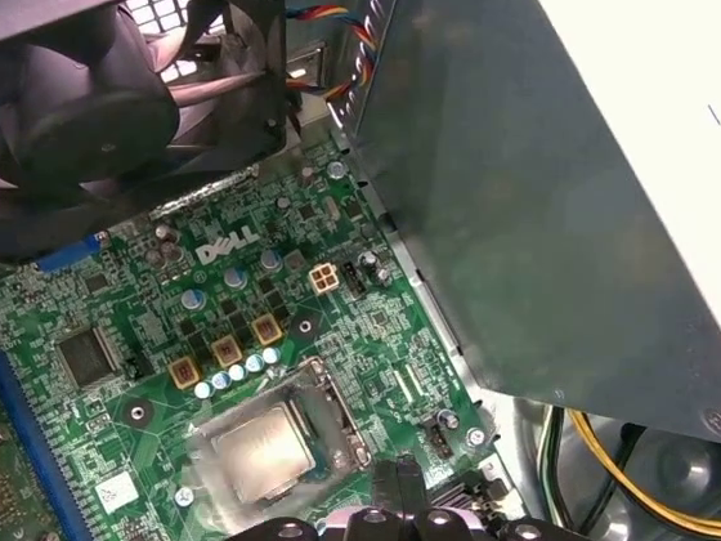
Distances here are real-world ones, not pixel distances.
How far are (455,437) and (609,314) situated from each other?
0.395ft

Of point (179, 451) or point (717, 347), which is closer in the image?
point (717, 347)

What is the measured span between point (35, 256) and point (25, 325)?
0.064 m

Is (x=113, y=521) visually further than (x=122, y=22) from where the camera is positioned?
Yes

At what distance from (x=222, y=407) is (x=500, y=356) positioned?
113mm

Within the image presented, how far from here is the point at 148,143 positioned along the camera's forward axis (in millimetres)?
131

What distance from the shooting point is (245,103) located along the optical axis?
151mm

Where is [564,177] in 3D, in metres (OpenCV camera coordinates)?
(0.044, -0.020, 0.109)

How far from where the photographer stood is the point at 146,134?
12.7 centimetres

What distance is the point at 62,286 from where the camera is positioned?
0.680 feet

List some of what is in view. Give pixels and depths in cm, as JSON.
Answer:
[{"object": "cpu", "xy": [262, 451], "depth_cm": 20.3}, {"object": "black fan", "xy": [85, 107], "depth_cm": 10.8}, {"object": "grey power supply box", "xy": [573, 196], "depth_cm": 11.0}, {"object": "green motherboard", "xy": [111, 299], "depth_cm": 20.9}]

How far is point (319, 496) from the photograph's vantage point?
0.680 ft

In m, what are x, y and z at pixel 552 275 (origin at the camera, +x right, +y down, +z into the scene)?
(0.050, 0.001, 0.132)

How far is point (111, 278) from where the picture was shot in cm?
21.1

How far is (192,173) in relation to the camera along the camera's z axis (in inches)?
6.63

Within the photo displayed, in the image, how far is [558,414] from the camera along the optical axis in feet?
0.701

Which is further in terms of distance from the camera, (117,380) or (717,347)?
(117,380)

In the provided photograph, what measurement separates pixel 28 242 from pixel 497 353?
0.161 m
